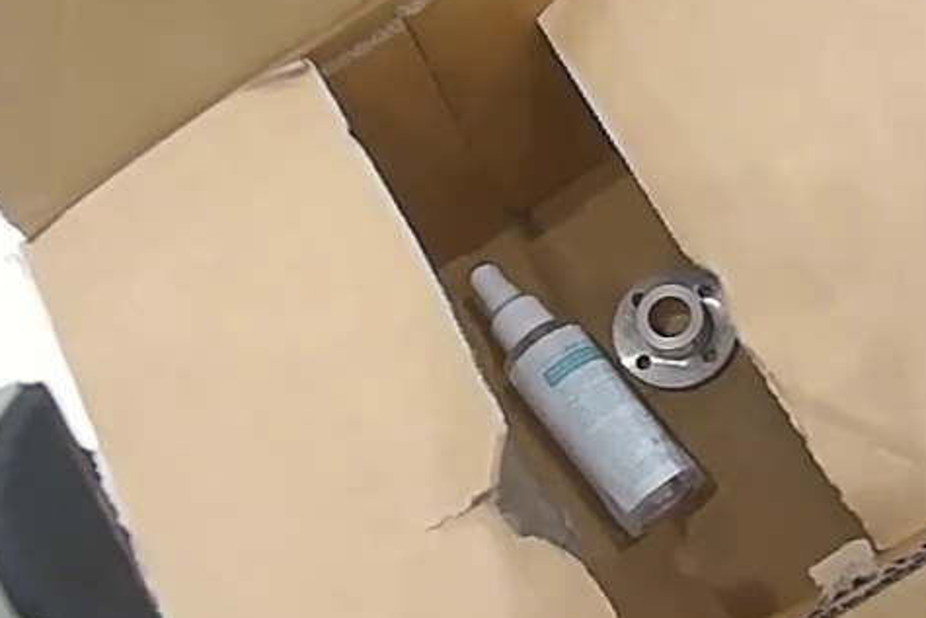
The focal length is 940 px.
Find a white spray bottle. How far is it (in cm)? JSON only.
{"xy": [585, 400], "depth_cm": 37.1}
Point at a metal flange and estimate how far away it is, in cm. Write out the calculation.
Position in the image: (675, 320)
Opposite edges: (651, 278), (691, 388)
Span in the image = √((691 − 651)² + (388 − 278)²) = 117 px
Real span ≈ 5.0 cm
Depth = focal length × real span / span in the image = 940 × 5.0 / 117 = 40.2 cm
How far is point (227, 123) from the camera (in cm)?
30.4
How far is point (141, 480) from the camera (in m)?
0.286
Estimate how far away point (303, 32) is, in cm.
30.2
